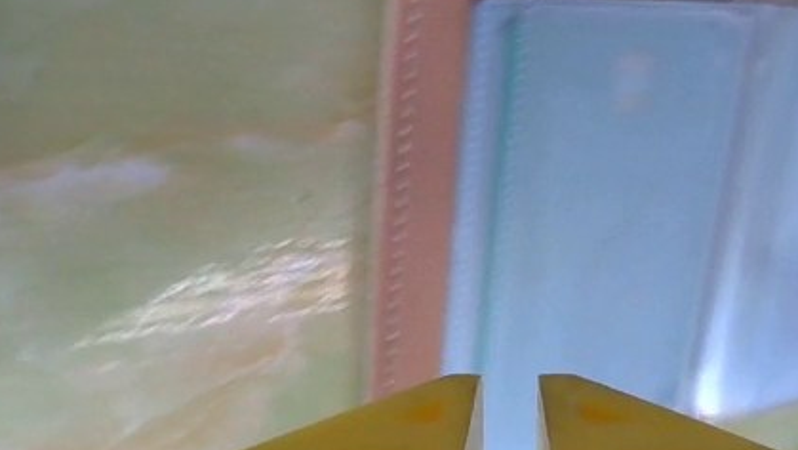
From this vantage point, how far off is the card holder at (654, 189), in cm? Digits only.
14.1
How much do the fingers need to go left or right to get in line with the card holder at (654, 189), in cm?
2.7 to the right
